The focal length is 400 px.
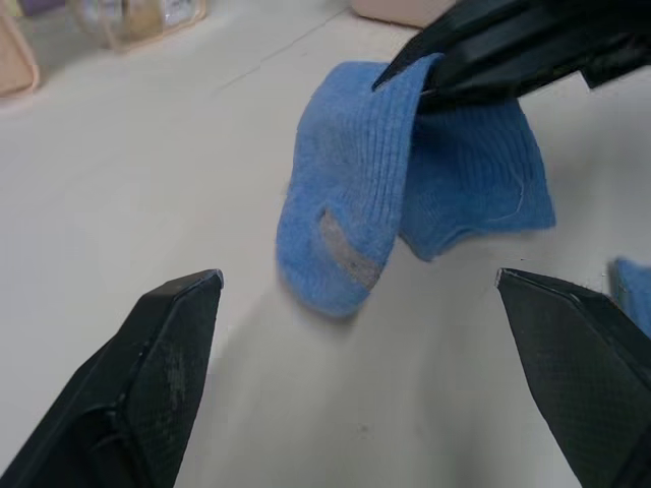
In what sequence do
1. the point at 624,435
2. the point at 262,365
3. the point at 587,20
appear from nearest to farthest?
the point at 624,435 < the point at 587,20 < the point at 262,365

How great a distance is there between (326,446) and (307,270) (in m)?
0.059

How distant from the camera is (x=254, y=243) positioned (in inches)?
7.13

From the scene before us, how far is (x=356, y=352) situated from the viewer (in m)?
0.140

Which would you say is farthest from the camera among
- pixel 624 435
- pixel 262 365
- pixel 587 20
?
pixel 262 365

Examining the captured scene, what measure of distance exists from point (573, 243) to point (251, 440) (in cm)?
14.8

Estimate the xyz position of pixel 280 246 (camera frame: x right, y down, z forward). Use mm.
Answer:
(-18, 1, 165)

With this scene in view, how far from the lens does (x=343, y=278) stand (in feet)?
0.436

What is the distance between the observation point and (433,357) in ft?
0.447

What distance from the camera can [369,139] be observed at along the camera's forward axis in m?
0.115

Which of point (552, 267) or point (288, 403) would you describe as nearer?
point (288, 403)

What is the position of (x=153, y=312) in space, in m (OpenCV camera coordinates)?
(-0.031, 0.012, 0.072)

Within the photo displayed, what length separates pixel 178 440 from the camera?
0.235ft

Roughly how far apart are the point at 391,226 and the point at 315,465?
0.072 metres

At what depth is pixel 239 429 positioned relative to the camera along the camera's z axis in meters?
0.124

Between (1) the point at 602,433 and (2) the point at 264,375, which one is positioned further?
(2) the point at 264,375

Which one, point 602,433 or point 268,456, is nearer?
point 602,433

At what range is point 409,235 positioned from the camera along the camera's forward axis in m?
0.169

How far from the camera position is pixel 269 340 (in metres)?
0.146

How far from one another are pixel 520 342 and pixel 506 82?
75 millimetres

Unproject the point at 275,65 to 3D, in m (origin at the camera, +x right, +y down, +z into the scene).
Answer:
(-0.039, -0.140, 0.315)

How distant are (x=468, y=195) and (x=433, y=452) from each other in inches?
3.82
